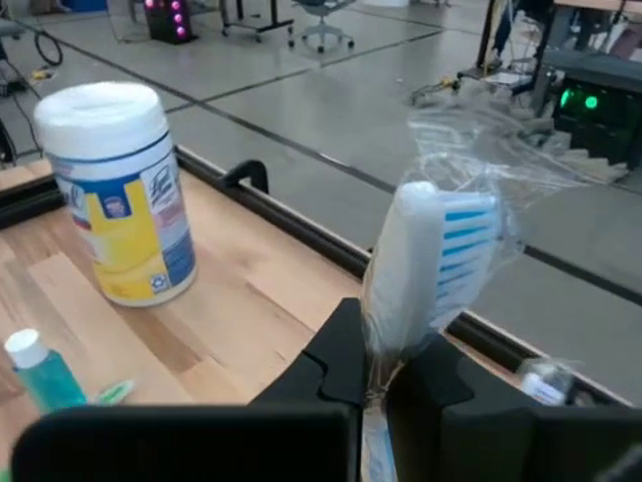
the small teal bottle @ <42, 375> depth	0.34 metres
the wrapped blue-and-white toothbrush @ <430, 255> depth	0.07 metres
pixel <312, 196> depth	2.29 metres
